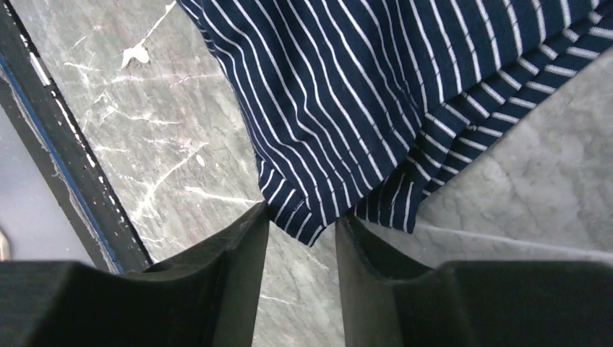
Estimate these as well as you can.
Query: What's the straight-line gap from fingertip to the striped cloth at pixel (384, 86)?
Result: ~69 millimeters
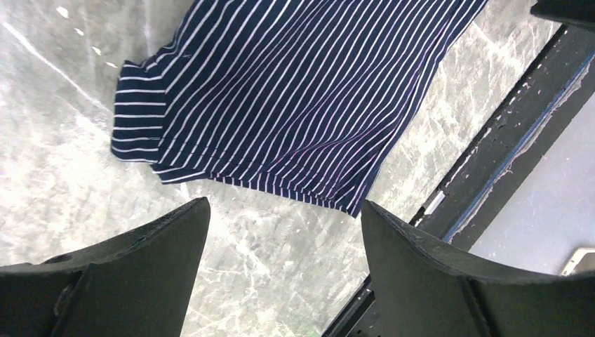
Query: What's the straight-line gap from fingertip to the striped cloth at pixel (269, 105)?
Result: ~84 millimeters
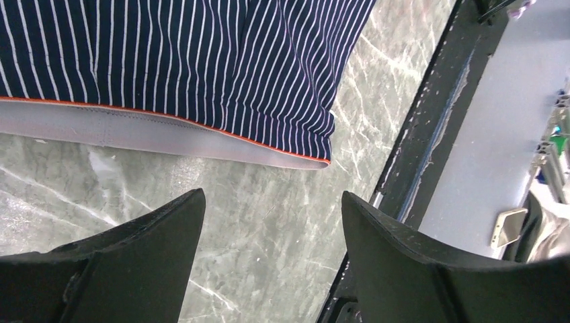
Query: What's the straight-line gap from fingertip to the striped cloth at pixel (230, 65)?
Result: ~105 millimeters
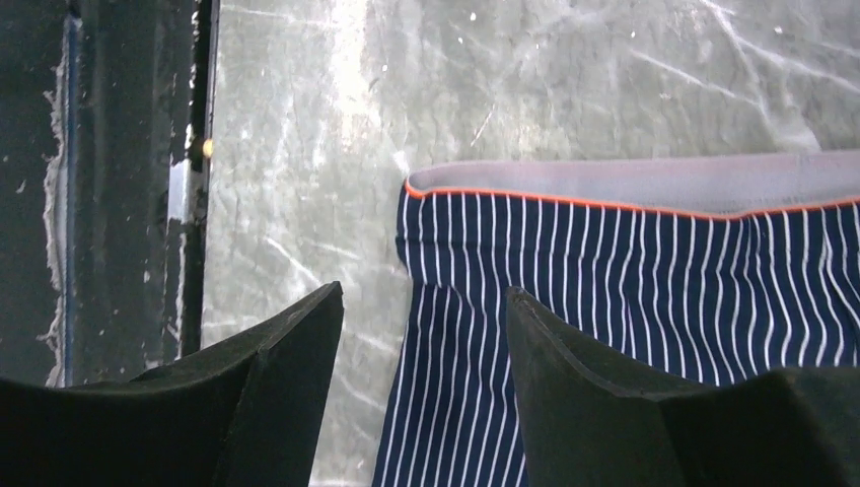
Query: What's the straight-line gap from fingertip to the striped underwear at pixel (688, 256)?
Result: ~123 millimeters
